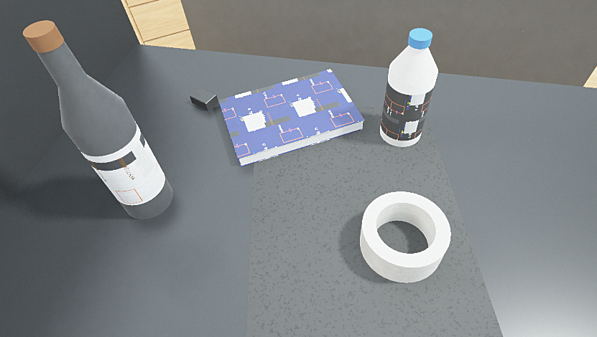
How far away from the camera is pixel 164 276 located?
0.53 m

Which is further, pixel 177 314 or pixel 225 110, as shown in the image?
pixel 225 110

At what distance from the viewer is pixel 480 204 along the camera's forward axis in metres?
0.57

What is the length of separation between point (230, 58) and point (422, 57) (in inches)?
17.54

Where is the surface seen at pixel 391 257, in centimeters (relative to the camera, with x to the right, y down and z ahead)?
(11.4, 11.0, 47.9)

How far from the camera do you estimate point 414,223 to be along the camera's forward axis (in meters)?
0.55

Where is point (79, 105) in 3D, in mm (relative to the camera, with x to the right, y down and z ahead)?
(-244, -71, 430)

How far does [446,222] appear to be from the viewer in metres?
0.51

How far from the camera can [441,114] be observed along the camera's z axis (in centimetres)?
69.4

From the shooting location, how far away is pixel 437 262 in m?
0.48

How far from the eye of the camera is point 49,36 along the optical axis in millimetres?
377

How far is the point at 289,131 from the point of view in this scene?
0.66 m

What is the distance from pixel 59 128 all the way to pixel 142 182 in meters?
0.30

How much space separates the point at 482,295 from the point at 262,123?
16.59 inches

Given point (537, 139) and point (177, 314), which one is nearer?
point (177, 314)

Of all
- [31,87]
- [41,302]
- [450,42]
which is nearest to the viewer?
[41,302]

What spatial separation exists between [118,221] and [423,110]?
497 mm
